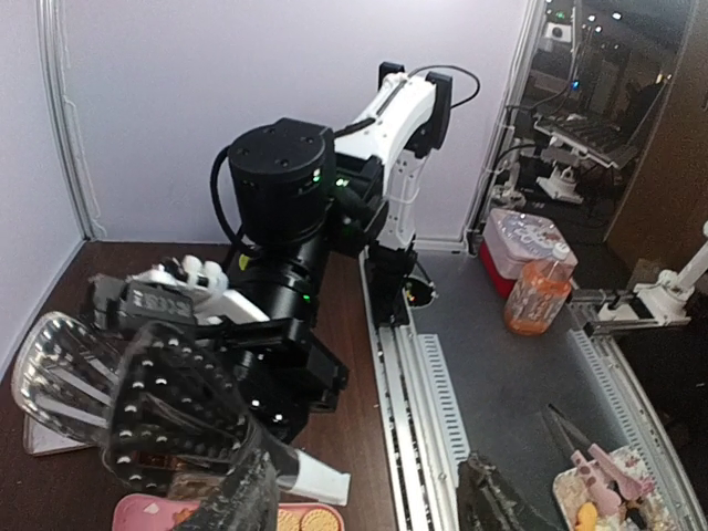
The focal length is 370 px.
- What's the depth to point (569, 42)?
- 58.1 centimeters.
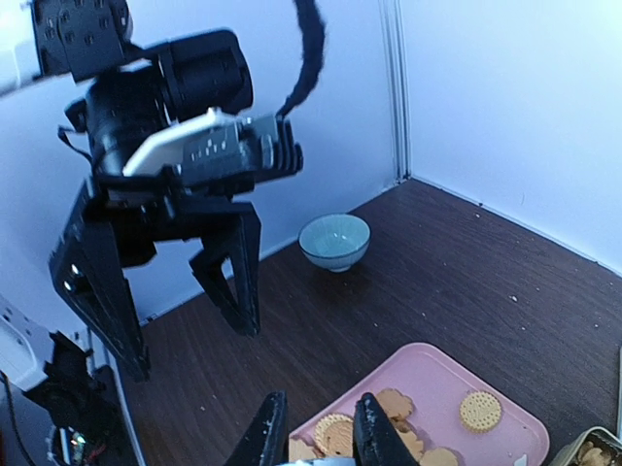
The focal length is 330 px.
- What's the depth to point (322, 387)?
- 36.4 centimeters.
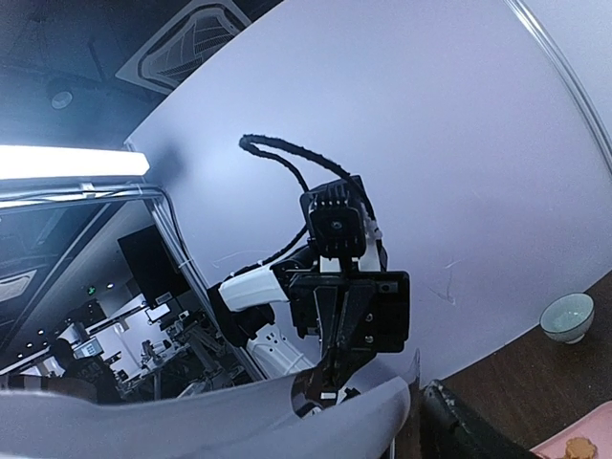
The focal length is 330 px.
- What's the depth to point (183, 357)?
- 342.8 centimeters.
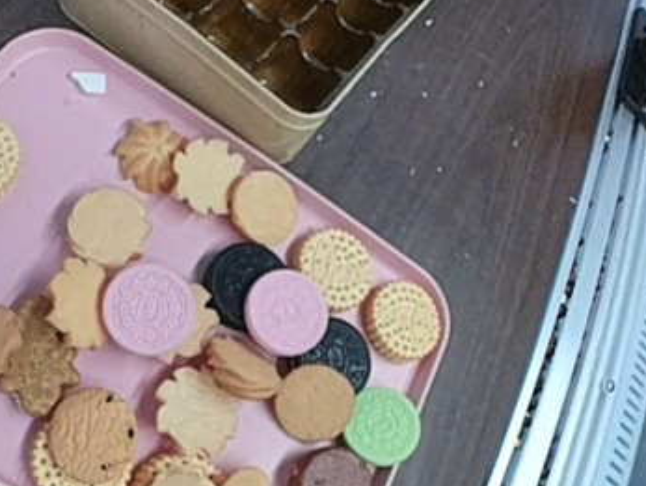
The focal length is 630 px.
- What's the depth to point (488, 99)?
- 47.9 centimeters.
